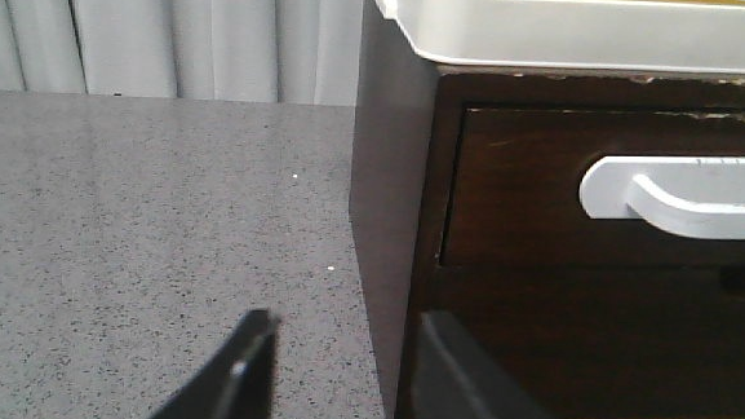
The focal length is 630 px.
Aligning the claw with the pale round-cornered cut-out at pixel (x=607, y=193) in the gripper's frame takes 115 millimetres to the right and 33 millimetres down.
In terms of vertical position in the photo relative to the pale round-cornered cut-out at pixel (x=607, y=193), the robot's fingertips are further down.
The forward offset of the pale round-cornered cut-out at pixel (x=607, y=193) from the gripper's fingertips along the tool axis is 159 millimetres.
